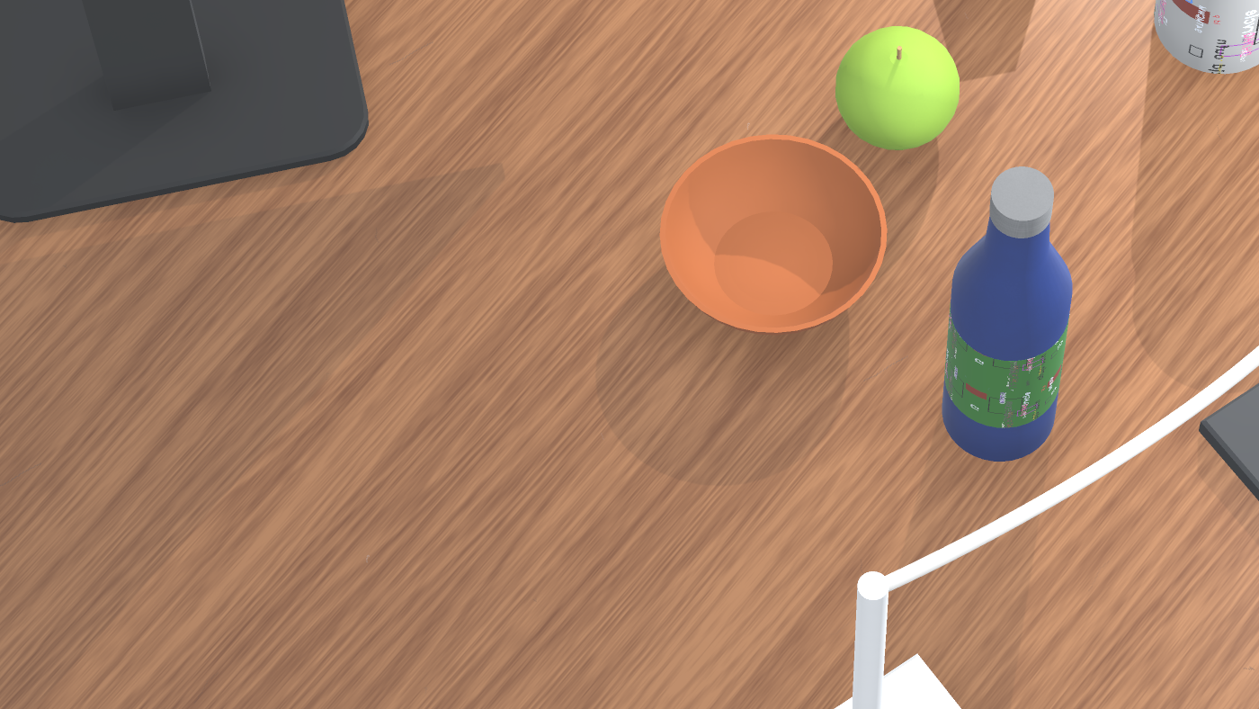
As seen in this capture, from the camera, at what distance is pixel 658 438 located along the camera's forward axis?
2089 millimetres

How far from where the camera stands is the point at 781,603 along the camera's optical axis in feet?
6.703

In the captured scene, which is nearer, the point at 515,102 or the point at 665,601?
the point at 665,601

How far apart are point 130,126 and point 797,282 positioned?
38.0cm

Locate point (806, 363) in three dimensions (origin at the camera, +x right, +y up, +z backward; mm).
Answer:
(94, -5, -2107)

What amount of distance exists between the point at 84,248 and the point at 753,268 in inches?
14.40

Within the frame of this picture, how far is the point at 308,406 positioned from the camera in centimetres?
210.5

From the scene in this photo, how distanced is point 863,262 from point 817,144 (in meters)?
0.070

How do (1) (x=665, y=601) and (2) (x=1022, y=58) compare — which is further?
(2) (x=1022, y=58)

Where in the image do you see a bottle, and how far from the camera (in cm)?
(1007,326), 194.8 cm

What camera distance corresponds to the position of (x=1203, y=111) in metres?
2.171

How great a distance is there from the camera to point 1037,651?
202.6 centimetres

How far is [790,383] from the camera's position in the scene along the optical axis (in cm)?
210.2

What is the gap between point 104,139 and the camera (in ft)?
7.134

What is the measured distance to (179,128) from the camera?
217.6 cm

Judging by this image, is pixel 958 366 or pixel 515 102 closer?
pixel 958 366

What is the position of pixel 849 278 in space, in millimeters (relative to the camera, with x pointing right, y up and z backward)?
(118, 41, -2115)

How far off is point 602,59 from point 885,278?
0.684 ft
